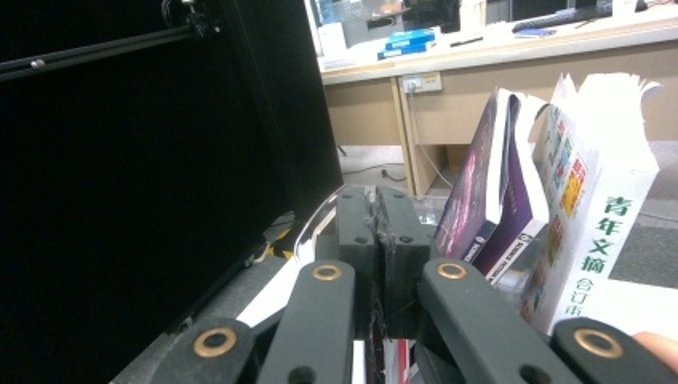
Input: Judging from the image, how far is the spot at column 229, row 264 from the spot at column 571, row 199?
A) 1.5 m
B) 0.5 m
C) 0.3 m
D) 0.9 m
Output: A)
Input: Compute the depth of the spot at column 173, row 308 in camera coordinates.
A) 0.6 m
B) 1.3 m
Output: B)
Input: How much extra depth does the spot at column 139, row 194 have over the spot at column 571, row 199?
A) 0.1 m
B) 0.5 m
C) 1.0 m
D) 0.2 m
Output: C)
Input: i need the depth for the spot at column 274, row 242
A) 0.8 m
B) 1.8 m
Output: B)
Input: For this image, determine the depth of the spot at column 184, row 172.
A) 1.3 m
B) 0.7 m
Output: A)
